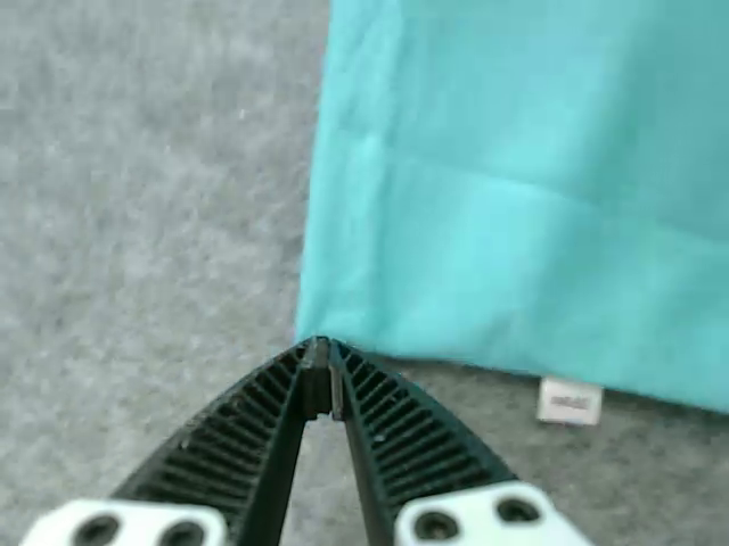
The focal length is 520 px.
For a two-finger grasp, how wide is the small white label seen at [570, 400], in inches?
0.6 inches
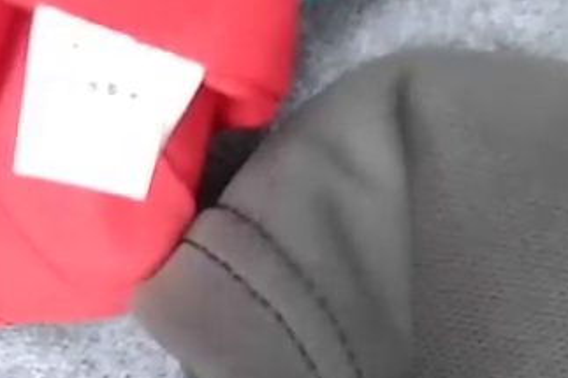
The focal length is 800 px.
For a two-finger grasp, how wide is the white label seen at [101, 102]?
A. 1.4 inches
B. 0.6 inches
B
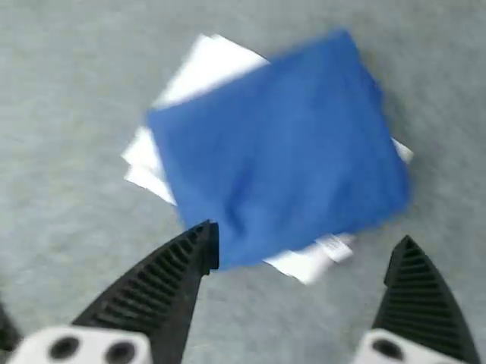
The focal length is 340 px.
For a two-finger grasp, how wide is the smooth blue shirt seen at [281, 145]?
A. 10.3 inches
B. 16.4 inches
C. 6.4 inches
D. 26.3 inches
C
